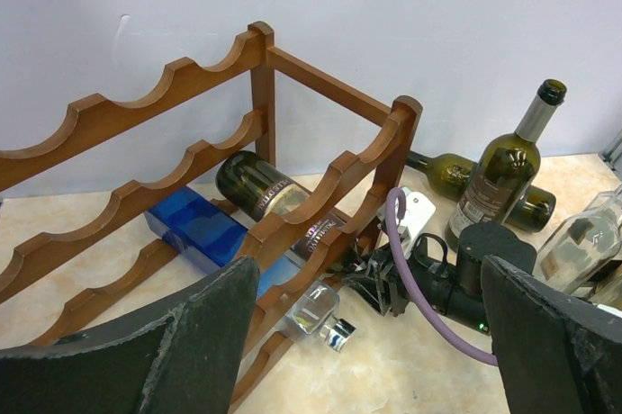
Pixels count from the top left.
Query: On which side, left or right, of the fingers is the dark wooden wine rack at [100, 117]?
Result: left
Query: Tell me the distance from the viewpoint to the dark wooden wine rack at [100, 117].
Result: 13.4 inches
